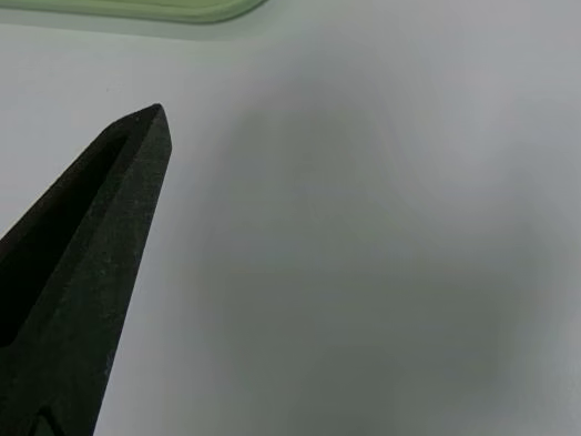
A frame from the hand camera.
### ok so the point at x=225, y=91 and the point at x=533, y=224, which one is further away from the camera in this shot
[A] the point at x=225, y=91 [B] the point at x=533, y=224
[A] the point at x=225, y=91

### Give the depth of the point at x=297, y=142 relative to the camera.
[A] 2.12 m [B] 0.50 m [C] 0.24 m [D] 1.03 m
[C] 0.24 m

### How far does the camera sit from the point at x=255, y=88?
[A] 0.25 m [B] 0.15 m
[A] 0.25 m

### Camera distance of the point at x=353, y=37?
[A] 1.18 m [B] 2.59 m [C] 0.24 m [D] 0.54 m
[C] 0.24 m

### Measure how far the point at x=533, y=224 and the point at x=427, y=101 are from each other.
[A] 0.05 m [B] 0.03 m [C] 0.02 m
[A] 0.05 m

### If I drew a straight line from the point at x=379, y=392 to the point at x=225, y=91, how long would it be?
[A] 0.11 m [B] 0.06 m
[A] 0.11 m

